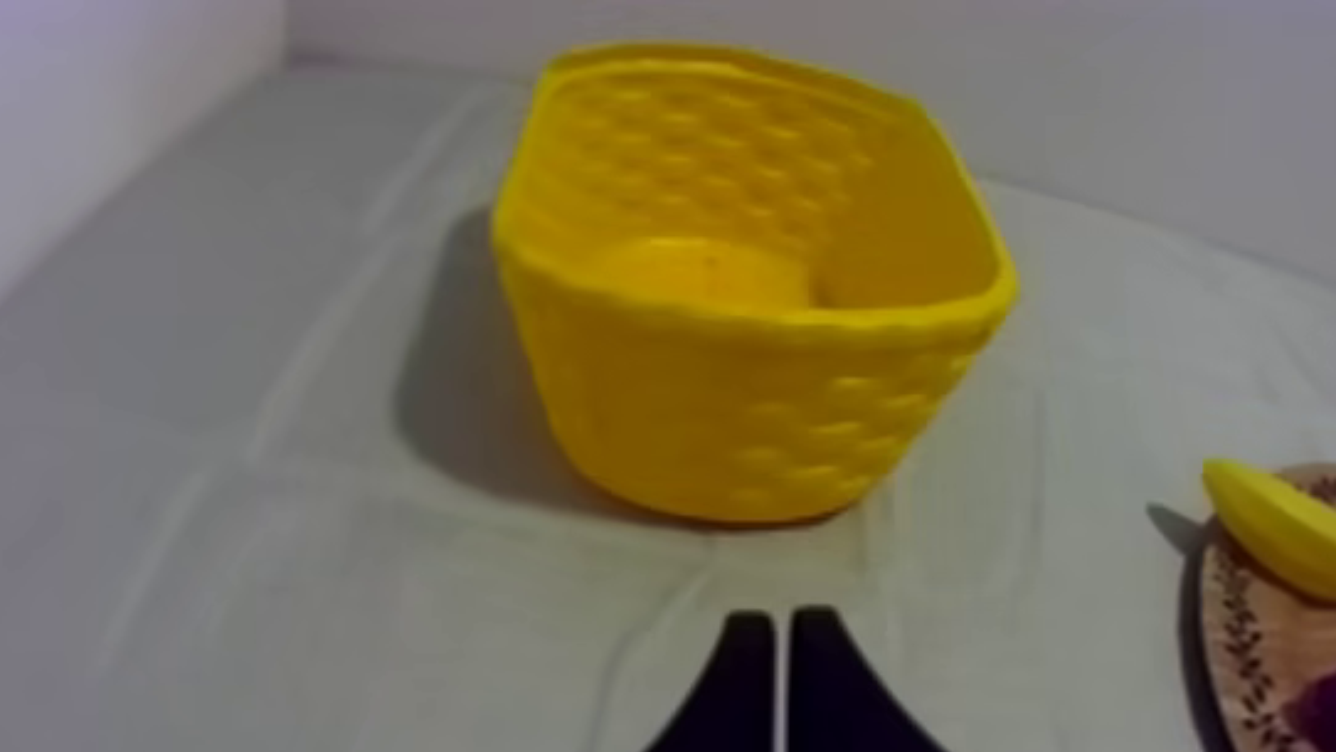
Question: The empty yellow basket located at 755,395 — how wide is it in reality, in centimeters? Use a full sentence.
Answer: Edge to edge, the empty yellow basket located at 755,395 spans 17 centimeters.

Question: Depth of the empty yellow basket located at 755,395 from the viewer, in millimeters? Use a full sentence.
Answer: The estimated depth of the empty yellow basket located at 755,395 from the camera is 311 millimeters.

